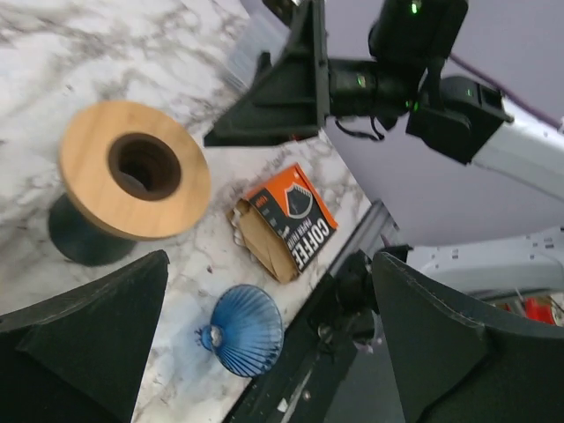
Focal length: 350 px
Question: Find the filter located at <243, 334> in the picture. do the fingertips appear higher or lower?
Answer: Higher

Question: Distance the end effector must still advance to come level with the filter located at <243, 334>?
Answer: About 48mm

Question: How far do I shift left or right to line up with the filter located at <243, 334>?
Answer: 34mm left

